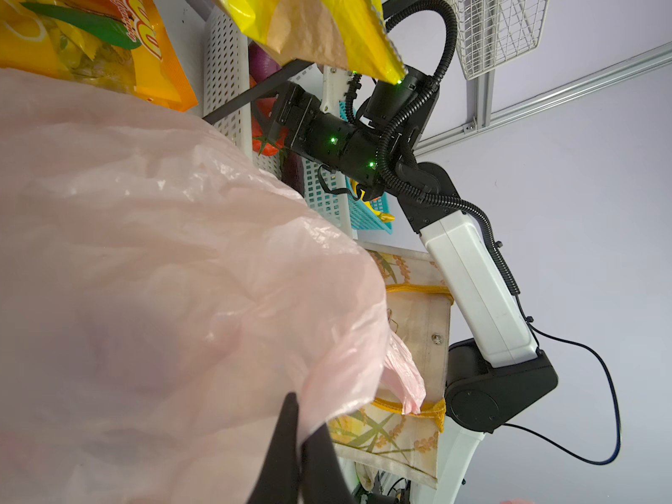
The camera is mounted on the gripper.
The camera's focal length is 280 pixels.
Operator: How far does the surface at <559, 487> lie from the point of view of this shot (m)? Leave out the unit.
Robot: 0.688
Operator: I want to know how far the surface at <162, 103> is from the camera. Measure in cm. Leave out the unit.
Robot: 21.9
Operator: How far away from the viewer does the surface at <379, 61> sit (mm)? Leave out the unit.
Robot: 128
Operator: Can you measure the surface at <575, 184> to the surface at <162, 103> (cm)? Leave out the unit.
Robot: 88.6
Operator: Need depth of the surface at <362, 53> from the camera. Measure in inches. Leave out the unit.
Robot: 5.0
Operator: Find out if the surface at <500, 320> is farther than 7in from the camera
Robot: yes
